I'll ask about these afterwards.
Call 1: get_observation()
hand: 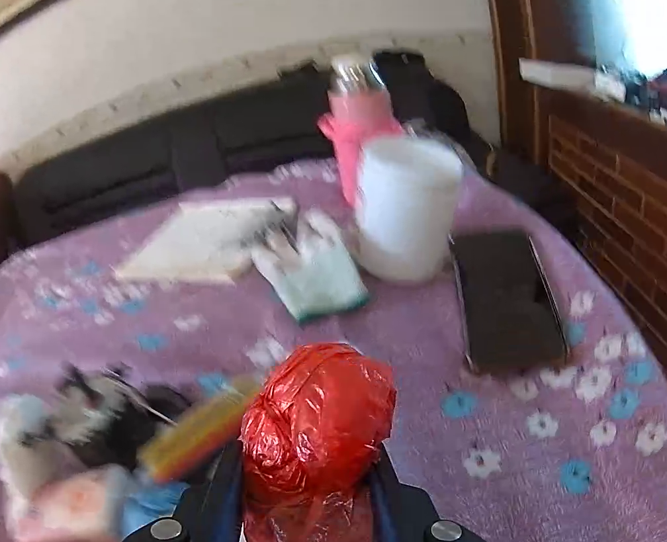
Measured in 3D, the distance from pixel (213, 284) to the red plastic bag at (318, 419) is 0.337 m.
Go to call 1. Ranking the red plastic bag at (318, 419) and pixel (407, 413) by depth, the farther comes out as pixel (407, 413).
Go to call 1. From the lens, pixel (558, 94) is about 0.962 m away.
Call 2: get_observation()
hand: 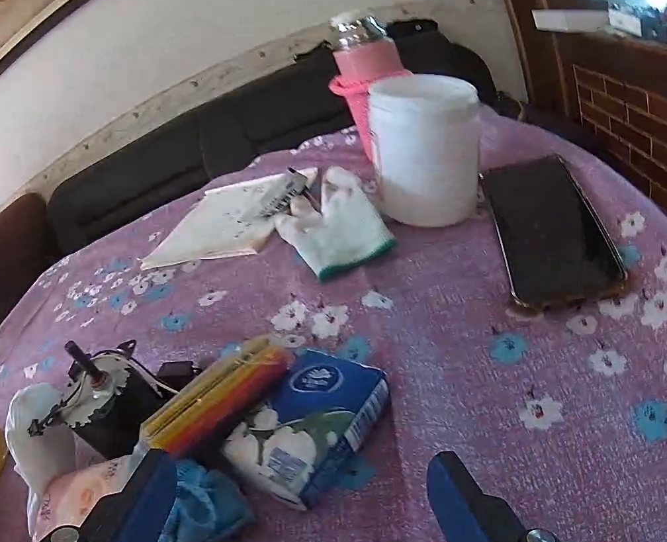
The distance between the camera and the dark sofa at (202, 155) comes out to 1.423 m.
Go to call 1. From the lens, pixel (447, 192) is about 0.310 m away.
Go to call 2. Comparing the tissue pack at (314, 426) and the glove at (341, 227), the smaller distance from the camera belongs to the tissue pack.
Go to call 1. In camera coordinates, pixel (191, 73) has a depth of 1.464 m.
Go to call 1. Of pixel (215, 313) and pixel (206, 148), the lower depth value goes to pixel (215, 313).
